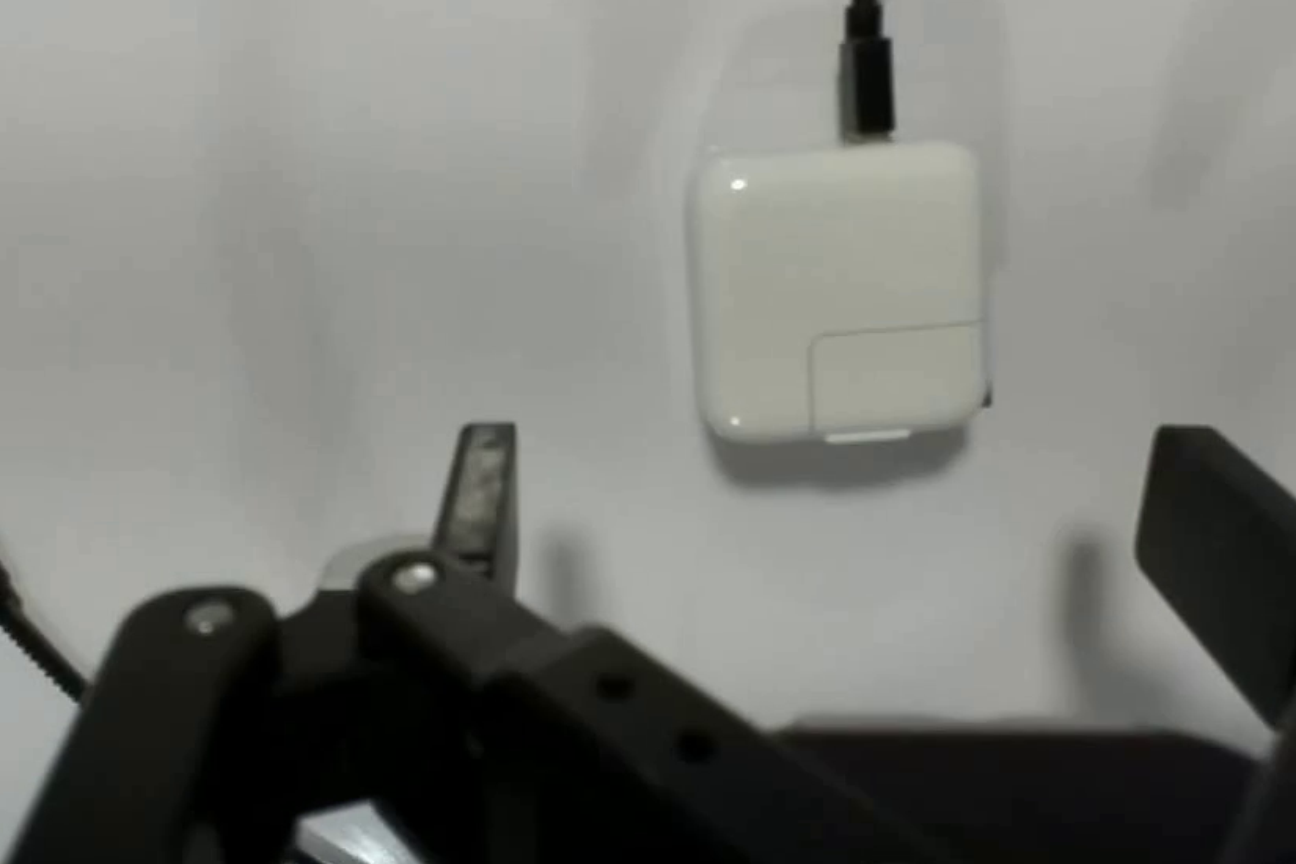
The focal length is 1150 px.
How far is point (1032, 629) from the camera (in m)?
0.216
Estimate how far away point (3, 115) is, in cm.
20.4
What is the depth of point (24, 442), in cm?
21.7
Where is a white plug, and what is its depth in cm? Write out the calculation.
Location: (834, 233)
Opposite edges: (832, 149), (844, 441)
Size in the image = sqrt((844 - 832)**2 + (441 - 149)**2) = 292 px
True size ~ 4.7 cm
Distance = focal length * true size / size in the image = 1150 * 4.7 / 292 = 18.5 cm
